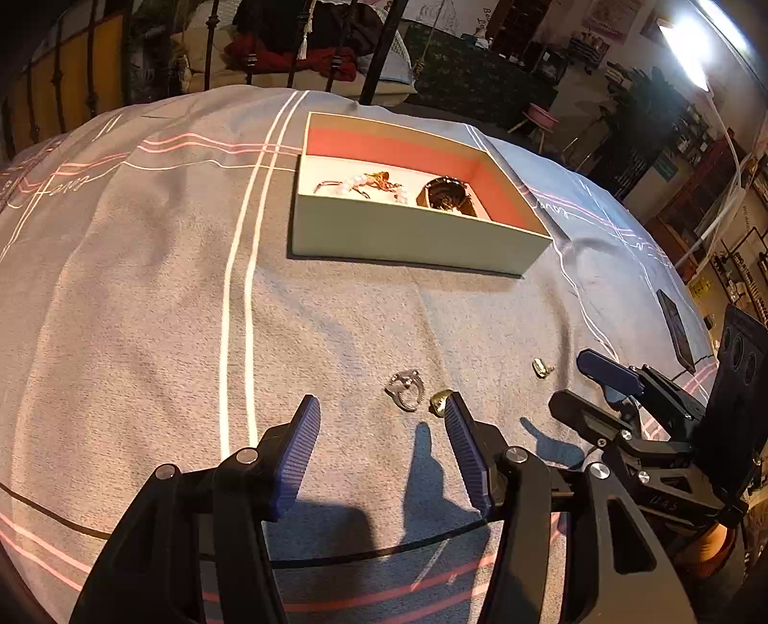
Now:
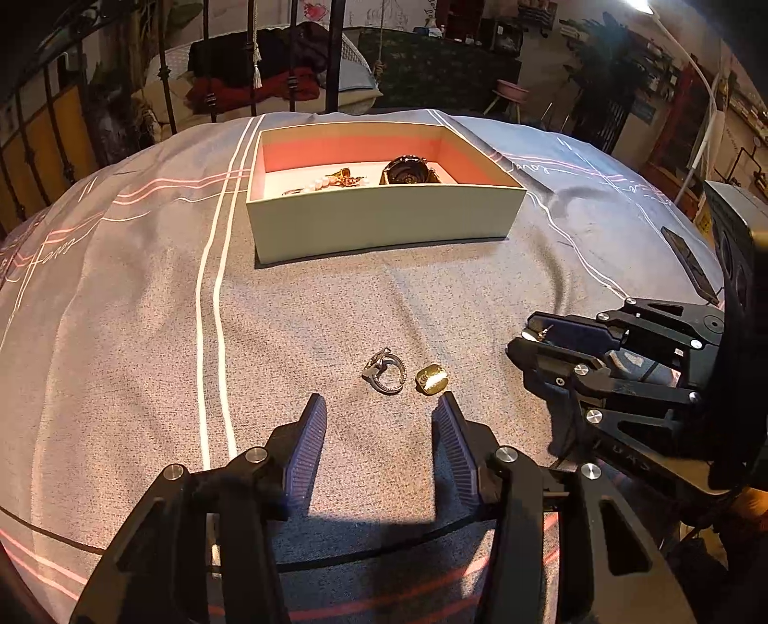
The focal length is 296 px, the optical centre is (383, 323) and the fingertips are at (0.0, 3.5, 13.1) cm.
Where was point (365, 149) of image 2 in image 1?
[406, 156]
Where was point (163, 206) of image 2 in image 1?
[192, 164]
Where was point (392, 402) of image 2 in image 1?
[409, 419]
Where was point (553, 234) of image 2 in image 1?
[563, 280]
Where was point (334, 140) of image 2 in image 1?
[378, 139]
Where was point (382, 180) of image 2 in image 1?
[422, 195]
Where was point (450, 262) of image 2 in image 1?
[471, 292]
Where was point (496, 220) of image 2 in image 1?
[517, 259]
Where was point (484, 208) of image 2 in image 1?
[510, 247]
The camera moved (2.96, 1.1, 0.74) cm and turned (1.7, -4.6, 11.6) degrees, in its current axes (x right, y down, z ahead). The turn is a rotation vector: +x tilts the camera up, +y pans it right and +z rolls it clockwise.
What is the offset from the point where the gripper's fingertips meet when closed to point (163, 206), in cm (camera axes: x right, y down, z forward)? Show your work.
Match in image 1: (192, 164)
Lens distortion: too large to triangulate
Estimated depth ≈ 20.2 cm
Right of the camera ≈ -20.4 cm
Down from the camera ≈ -10.9 cm
Offset = (right, down, depth) − fingertips = (-20.4, -10.9, 20.2) − (0.0, 3.5, 13.1) = (-20.4, -14.4, 7.1) cm
Would the fingertips close on that exact spot? no
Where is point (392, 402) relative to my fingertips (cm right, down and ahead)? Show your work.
Match in image 1: (409, 419)
Lens distortion: small
Corrected for the turn = (409, 419) rotated by (-1.7, 4.6, -11.6) degrees = (454, 420)
Shift in x = 454 − 392 = 62 px
Pixels from centre = 454 − 383 = 71 px
Depth = (focal length × move right − pixels from centre × move ahead) ÷ shift = (296 × 2.96 − 71 × 0.74) ÷ 62 = (876.16 − 52.54) ÷ 62 = 823.62 ÷ 62 = 13.3 cm
Right of the camera ≈ 0.4 cm
Down from the camera ≈ 3.7 cm
Offset = (right, down, depth) − fingertips = (0.4, 3.7, 13.3) − (0.0, 3.5, 13.1) = (0.4, 0.2, 0.2) cm
Would the fingertips close on that exact spot? yes
